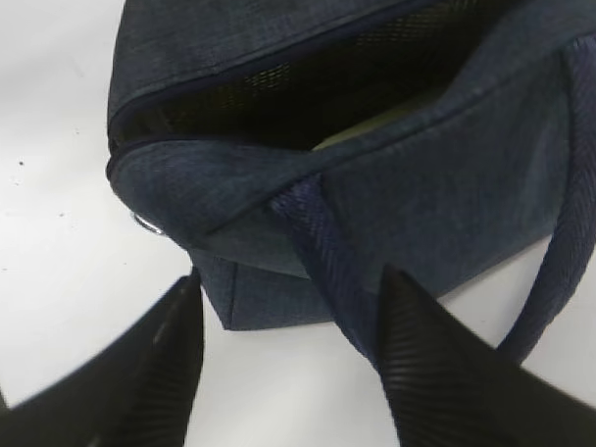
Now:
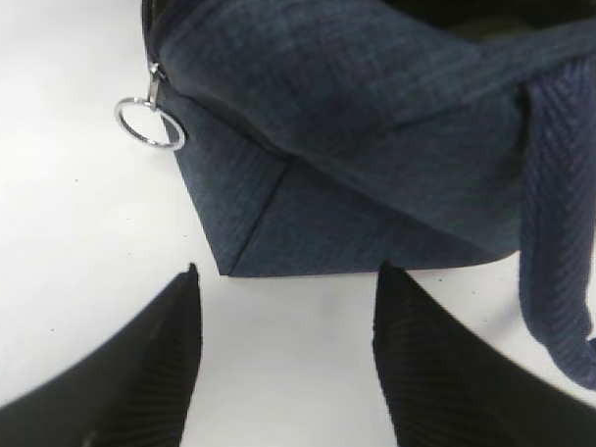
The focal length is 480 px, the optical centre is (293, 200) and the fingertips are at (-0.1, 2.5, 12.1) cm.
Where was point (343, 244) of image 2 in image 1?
[298, 300]
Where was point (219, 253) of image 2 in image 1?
[218, 312]
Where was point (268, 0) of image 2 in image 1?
[144, 161]
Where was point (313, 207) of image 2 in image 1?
[261, 275]
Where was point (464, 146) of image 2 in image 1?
[257, 238]
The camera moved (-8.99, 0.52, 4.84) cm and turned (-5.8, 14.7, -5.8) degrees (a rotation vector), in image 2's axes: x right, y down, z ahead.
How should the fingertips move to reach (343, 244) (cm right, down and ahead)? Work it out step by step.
In image 1: (298, 300)
Lens distortion: small
With the camera's turn undone = (298, 300) rotated by (5.8, -14.7, 5.8) degrees = (165, 246)
Disparity in x = 165 - 343 = -178 px
Pixels from centre = 165 - 293 = -128 px
Depth = (focal length · move right - pixels from centre · move ahead) / disparity = (480 · (-8.99) - (-128) · 4.84) / (-178) = (-4315.2 - (-619.52)) / (-178) = -3695.68 / (-178) = 20.8 cm
Right of the camera = (x - centre x) · depth / focal length = (343 - 293) · 20.8 / 480 = 2.2 cm
Down from the camera = (y - centre y) · depth / focal length = (244 - 200) · 20.8 / 480 = 1.9 cm
Offset = (right, down, depth) - fingertips = (2.2, 1.9, 20.8) - (-0.1, 2.5, 12.1) = (2.3, -0.6, 8.7) cm
Between the fingers? no
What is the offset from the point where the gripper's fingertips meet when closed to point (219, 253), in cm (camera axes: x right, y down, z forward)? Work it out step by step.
In image 1: (218, 312)
Lens distortion: small
With the camera's turn undone = (218, 312) rotated by (5.8, -14.7, 5.8) degrees = (77, 253)
Disparity in x = 77 - 219 = -142 px
Pixels from centre = 77 - 293 = -216 px
Depth = (focal length · move right - pixels from centre · move ahead) / disparity = (480 · (-8.99) - (-216) · 4.84) / (-142) = (-4315.2 - (-1045.44)) / (-142) = -3269.76 / (-142) = 23.0 cm
Right of the camera = (x - centre x) · depth / focal length = (219 - 293) · 23.0 / 480 = -3.5 cm
Down from the camera = (y - centre y) · depth / focal length = (253 - 200) · 23.0 / 480 = 2.5 cm
Offset = (right, down, depth) - fingertips = (-3.5, 2.5, 23.0) - (-0.1, 2.5, 12.1) = (-3.4, 0.0, 10.9) cm
Between the fingers? no
